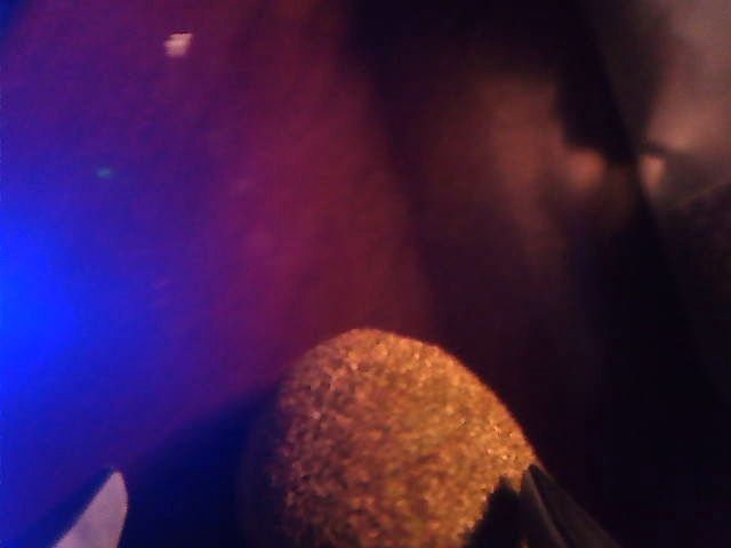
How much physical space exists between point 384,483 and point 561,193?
12.2cm

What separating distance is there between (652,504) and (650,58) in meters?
0.140

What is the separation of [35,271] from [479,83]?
0.150m

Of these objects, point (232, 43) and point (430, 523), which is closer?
point (430, 523)

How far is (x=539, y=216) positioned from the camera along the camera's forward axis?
0.575 ft

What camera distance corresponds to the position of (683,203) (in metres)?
0.164

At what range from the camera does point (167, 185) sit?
155 millimetres

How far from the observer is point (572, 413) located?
16.4 cm

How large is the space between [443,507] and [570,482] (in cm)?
8.3

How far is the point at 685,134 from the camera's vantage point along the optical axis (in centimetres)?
15.8

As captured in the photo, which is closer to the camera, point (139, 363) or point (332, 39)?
point (139, 363)

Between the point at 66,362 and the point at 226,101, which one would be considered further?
the point at 226,101

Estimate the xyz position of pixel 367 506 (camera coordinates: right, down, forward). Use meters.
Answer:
(-0.001, 0.043, 0.096)

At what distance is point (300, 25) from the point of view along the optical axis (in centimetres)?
17.3

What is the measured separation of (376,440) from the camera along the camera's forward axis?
101 mm

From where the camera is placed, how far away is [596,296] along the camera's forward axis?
0.568ft

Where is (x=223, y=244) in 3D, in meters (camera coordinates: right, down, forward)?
(-0.044, -0.008, 0.155)

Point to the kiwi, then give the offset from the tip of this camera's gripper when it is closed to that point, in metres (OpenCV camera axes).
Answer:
(388,445), offset (0.012, -0.004, 0.005)
